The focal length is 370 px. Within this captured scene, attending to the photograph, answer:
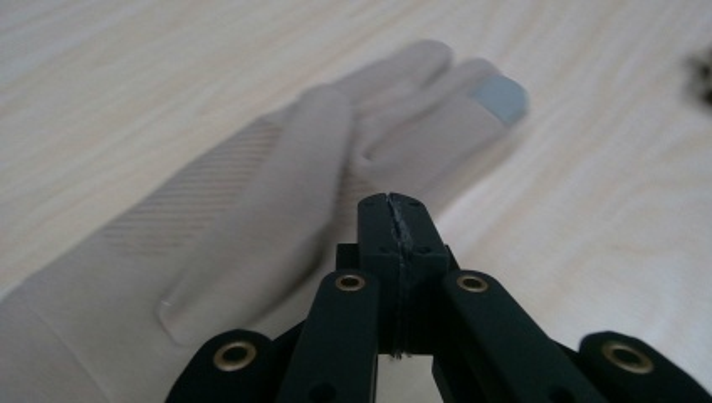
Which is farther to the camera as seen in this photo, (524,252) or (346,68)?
(346,68)

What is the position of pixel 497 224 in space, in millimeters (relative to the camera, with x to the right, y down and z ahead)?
(56, 9, 144)

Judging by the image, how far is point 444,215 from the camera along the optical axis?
0.146 meters

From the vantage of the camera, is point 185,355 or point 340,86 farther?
point 340,86

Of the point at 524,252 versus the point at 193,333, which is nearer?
the point at 193,333

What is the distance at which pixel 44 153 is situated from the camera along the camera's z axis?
0.536 ft

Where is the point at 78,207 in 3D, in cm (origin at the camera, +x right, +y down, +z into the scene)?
(-11.5, 0.2, 15.0)

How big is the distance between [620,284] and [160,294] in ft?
0.524

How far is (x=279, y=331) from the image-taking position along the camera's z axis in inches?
4.23

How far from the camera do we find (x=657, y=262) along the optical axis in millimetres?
135

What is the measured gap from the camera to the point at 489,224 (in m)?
0.144

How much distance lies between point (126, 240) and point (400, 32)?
16.7 centimetres

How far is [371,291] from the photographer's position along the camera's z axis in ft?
0.225

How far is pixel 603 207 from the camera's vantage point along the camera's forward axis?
0.147 metres

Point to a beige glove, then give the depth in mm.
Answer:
[277, 202], 133 mm

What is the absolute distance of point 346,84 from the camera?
0.590 ft

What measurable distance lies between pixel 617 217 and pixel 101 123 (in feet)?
0.755

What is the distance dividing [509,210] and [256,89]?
0.130 m
